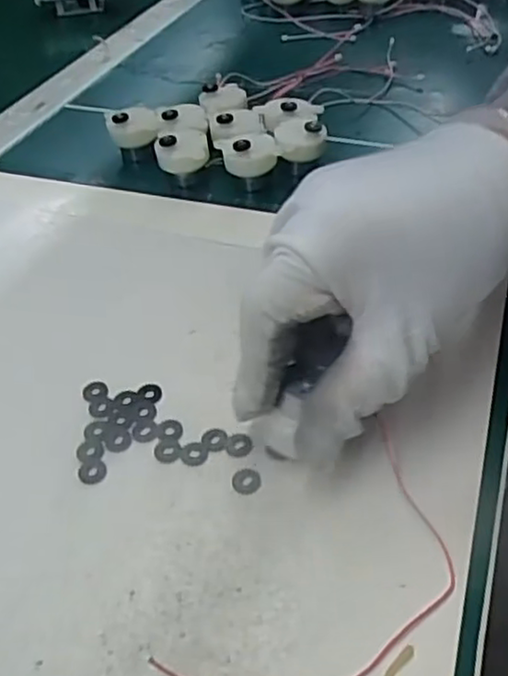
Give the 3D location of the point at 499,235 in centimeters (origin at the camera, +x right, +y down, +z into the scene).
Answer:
(8.9, -3.7, 24.3)

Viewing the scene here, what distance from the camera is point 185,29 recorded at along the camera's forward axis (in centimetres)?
60.6

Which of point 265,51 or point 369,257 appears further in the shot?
point 265,51

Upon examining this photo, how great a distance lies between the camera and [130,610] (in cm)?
23.2

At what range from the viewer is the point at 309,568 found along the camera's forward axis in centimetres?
23.8

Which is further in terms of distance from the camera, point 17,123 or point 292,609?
point 17,123

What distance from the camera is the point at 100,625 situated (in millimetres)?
229

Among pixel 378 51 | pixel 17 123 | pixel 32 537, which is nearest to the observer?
pixel 32 537

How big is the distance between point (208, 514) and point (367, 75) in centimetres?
38.7

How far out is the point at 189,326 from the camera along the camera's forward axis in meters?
0.335

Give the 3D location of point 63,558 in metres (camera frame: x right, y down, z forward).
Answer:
(-0.068, 0.078, 0.247)

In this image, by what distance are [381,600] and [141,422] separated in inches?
4.67

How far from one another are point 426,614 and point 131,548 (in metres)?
0.104

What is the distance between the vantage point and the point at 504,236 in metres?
0.245

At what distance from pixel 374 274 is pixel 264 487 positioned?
9.2 cm

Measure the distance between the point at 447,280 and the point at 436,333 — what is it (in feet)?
0.062

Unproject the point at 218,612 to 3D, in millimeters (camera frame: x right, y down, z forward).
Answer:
(-12, 90, 229)

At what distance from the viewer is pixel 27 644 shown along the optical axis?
226 mm

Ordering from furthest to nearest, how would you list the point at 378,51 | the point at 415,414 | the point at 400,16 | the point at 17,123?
1. the point at 400,16
2. the point at 378,51
3. the point at 17,123
4. the point at 415,414

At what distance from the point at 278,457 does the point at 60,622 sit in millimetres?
95

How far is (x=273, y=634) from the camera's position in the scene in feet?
0.734

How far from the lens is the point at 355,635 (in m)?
0.223

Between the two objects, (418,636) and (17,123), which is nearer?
(418,636)
